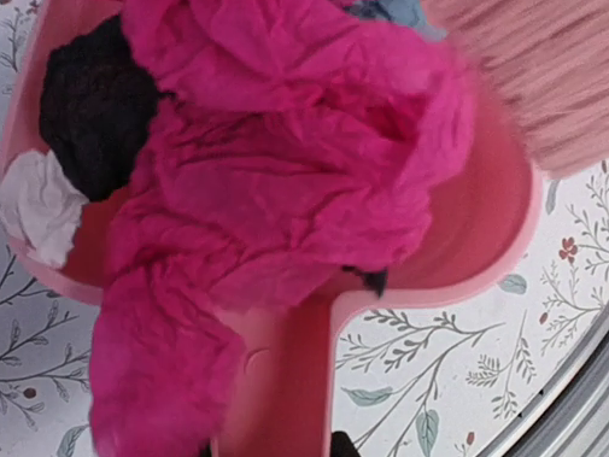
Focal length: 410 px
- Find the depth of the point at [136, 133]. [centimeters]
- 8.5cm.
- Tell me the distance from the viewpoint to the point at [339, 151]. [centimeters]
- 7.3cm.
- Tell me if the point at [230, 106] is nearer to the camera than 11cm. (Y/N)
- Y.
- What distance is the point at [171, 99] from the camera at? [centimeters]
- 7.9cm.
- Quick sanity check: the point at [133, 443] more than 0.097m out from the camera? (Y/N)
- N.
